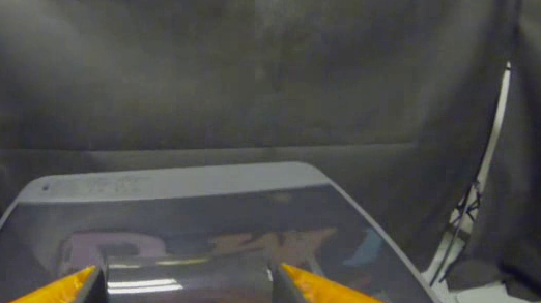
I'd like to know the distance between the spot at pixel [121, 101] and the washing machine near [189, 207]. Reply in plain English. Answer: Looks like 239 mm.
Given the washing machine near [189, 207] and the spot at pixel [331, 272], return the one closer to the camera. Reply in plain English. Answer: I'd say the spot at pixel [331, 272].
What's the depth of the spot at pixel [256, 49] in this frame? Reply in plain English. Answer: Looks like 500 mm.
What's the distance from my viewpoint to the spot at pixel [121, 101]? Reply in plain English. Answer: It's roughly 460 mm from the lens.
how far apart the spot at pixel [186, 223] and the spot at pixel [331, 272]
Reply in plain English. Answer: Straight line: 143 mm.
